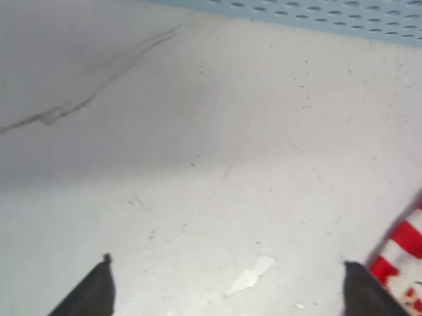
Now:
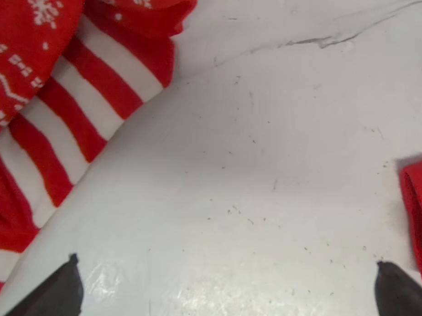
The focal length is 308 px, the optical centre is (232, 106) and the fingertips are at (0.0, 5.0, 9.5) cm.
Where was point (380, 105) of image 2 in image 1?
[135, 170]
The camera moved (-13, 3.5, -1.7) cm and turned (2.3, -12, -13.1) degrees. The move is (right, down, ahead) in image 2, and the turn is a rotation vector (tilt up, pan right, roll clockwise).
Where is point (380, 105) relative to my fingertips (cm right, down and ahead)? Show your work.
Same point in image 1: (135, 170)
Lens distortion: small
Without the rotation = (135, 170) rotated by (-2.3, 12, 13.1) degrees = (189, 164)
Parallax in x = 189 - 380 = -191 px
Pixels from centre = 189 - 232 = -43 px
Depth = (focal length * move right - pixels from centre * move ahead) / parallax = (308 * (-13) - (-43) * (-1.7)) / (-191) = (-4004 - 73.1) / (-191) = -4077.1 / (-191) = 21.3 cm
Right of the camera = (x - centre x) * depth / focal length = (380 - 232) * 21.3 / 308 = 10.2 cm
Down from the camera = (y - centre y) * depth / focal length = (105 - 106) * 21.3 / 308 = -0.1 cm
From the fingertips = (right, down, depth) - fingertips = (10.2, -0.1, 21.3) - (0.0, 5.0, 9.5) = (10.2, -5.1, 11.8) cm
Between the fingers? no
